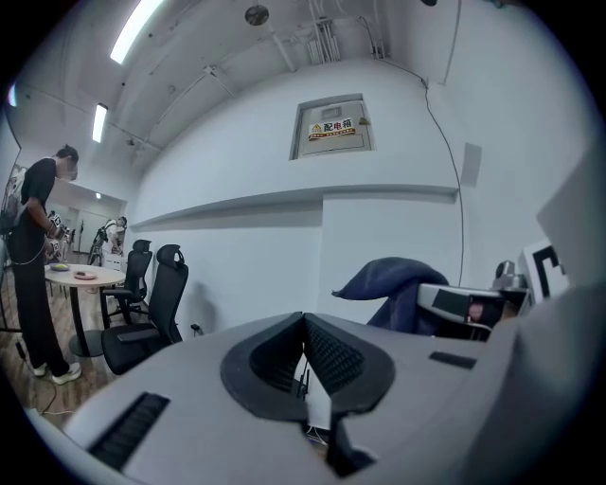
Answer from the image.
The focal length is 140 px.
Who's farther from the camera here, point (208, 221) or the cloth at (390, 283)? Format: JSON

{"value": "point (208, 221)"}

